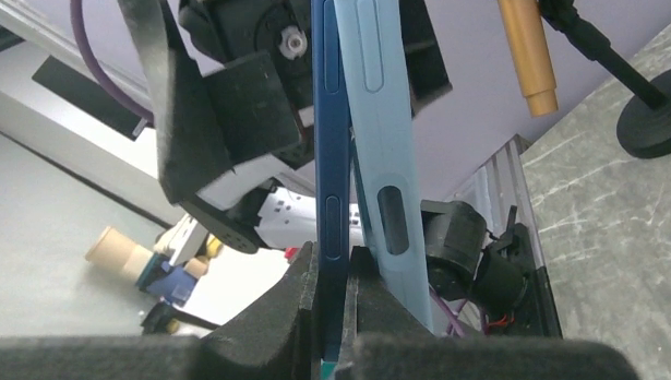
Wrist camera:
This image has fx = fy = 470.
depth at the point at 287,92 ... 24.6 centimeters
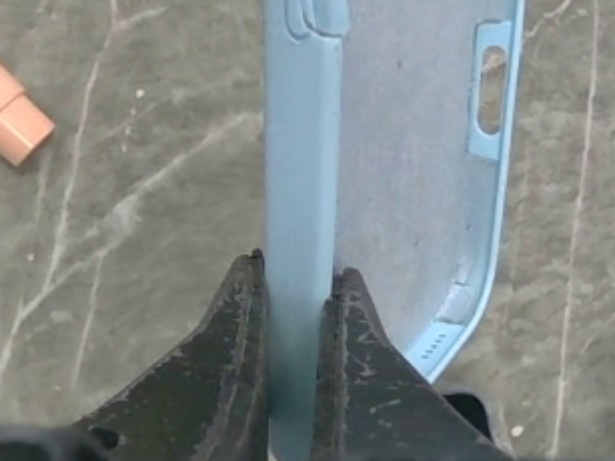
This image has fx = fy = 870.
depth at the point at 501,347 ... 47.3 centimeters
